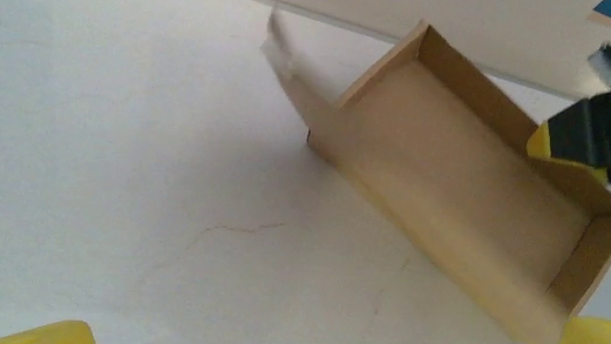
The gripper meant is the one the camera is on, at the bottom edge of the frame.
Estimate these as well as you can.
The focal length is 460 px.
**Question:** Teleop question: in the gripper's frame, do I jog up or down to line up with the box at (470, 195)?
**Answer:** Down.

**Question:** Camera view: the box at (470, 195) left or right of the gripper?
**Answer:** Right.

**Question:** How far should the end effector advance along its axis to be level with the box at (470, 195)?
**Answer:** 339 millimeters.

